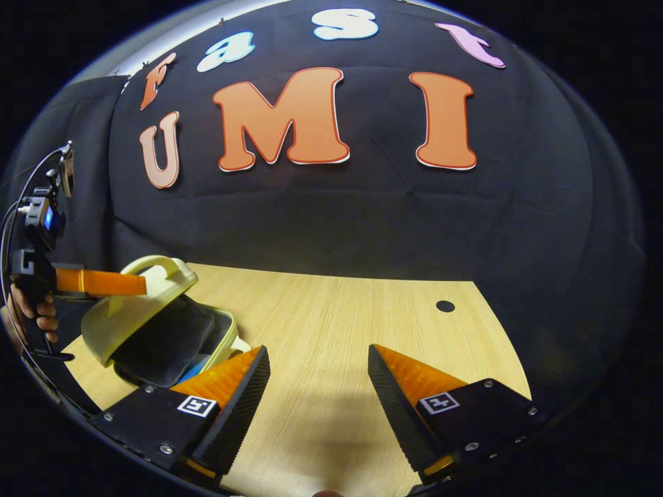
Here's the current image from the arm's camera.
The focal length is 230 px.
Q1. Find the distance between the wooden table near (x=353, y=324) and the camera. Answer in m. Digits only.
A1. 0.485

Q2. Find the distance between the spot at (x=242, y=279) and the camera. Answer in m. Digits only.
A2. 0.678

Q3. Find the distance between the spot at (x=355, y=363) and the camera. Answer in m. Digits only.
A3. 0.375

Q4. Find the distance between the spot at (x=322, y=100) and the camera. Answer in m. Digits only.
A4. 0.413

